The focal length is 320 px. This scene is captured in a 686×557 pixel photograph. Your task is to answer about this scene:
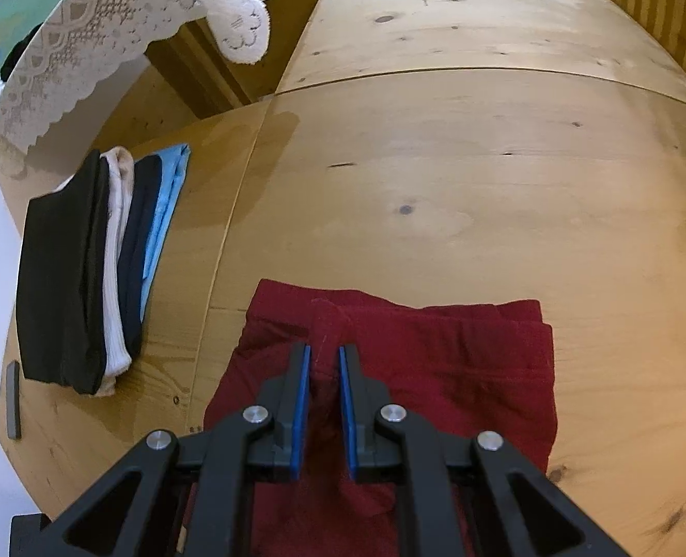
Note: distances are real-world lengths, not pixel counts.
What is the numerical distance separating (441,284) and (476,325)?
3.4cm

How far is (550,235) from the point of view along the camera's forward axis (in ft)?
0.54

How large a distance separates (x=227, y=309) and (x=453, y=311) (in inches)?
5.93

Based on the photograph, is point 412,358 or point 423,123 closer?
point 412,358

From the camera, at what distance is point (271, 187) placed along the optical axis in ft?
0.81

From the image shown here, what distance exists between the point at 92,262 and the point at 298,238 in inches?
7.63

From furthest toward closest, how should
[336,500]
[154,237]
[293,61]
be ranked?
[293,61] > [154,237] > [336,500]

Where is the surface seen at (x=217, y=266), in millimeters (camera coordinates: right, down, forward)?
(-97, -9, 233)

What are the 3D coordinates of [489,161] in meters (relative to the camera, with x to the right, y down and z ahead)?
(0.104, -0.081, 0.196)

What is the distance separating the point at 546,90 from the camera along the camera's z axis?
20.2 centimetres

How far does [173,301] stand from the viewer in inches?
9.28

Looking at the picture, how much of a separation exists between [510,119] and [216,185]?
10.33 inches

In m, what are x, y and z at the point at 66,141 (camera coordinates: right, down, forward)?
(-0.712, -0.352, 0.533)

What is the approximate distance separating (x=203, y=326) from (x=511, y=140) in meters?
0.27

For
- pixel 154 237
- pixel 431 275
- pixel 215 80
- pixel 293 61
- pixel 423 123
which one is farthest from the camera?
pixel 215 80

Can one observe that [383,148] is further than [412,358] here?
Yes

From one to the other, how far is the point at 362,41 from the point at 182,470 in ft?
1.35

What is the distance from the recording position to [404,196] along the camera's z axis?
0.675 feet

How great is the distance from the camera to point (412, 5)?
316 mm

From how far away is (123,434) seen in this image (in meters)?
0.20

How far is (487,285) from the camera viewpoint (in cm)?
16.9

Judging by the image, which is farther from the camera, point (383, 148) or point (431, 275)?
point (383, 148)

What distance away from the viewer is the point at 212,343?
210mm
